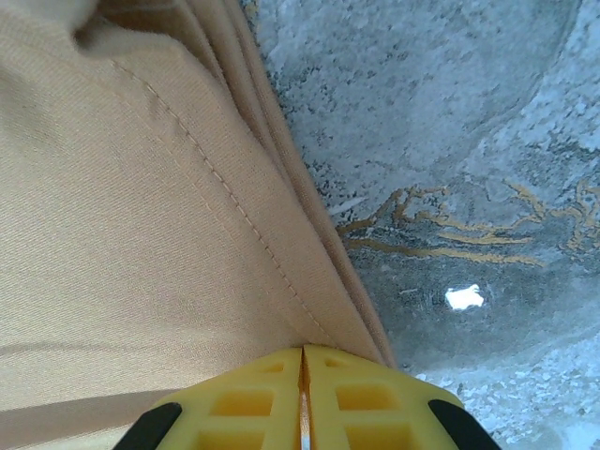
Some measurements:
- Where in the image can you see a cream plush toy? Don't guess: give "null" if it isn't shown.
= null
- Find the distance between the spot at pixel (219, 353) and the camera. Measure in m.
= 0.096
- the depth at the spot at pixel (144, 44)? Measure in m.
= 0.067
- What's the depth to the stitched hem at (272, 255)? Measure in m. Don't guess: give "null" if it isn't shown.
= 0.081
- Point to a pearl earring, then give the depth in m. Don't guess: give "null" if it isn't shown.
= null
